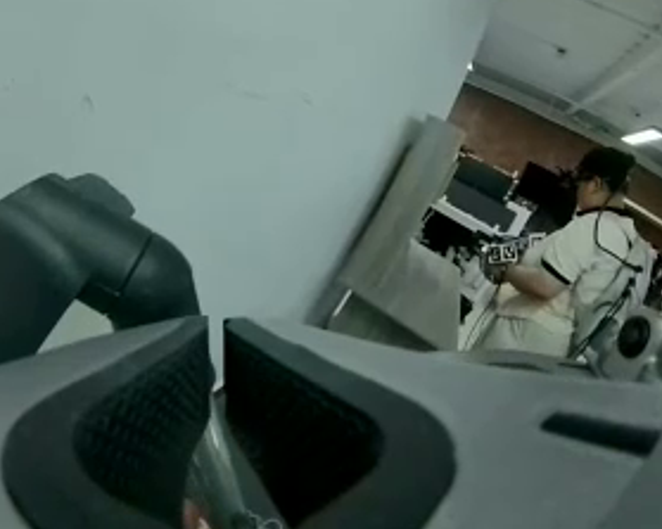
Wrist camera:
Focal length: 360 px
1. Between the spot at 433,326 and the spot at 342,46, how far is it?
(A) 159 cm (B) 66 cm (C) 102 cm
C
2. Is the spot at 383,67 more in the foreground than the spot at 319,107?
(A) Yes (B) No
B
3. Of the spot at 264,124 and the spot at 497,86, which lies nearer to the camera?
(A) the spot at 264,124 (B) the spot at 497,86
A
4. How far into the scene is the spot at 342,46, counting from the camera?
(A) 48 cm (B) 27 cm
A
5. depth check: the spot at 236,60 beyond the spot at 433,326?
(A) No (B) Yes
A
